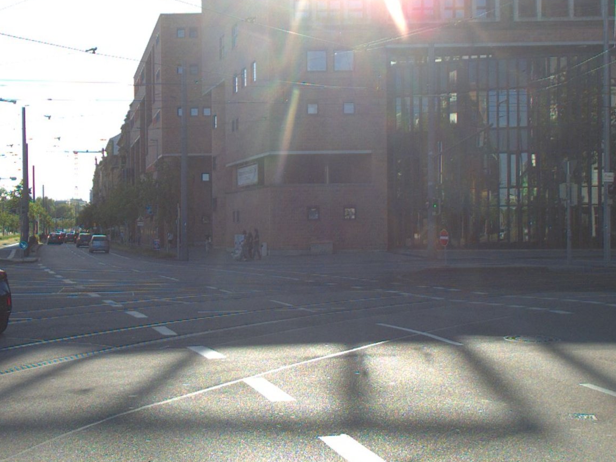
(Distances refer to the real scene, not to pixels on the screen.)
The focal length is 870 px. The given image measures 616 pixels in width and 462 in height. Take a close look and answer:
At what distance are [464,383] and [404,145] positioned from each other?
49320 millimetres

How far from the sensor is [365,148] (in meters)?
57.5

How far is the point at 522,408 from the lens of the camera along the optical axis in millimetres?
7846

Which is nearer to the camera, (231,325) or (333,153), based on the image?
(231,325)

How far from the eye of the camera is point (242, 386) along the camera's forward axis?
28.6 feet

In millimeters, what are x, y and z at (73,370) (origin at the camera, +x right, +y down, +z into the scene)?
(-2809, 1598, 10232)

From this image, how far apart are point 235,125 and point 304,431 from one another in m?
59.8

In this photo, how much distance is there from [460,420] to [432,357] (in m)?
3.37

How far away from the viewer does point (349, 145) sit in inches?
2263

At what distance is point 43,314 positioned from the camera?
17.2 meters

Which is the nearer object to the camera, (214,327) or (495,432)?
(495,432)

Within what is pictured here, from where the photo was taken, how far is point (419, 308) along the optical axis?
1763cm

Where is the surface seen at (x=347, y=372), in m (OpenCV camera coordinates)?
(0.43, 1.50, 9.70)

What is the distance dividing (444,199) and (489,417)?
52.3m

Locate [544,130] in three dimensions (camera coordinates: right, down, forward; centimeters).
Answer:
(1470, -598, 5513)

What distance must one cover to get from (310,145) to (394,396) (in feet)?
163

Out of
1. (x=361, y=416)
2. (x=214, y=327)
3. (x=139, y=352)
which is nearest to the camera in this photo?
(x=361, y=416)

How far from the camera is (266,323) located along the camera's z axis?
1534cm

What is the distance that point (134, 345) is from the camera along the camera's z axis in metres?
12.8

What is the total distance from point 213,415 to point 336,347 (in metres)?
4.41

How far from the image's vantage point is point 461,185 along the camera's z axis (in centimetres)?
6145

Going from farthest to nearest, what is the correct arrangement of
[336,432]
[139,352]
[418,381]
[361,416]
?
1. [139,352]
2. [418,381]
3. [361,416]
4. [336,432]

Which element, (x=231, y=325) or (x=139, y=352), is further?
(x=231, y=325)
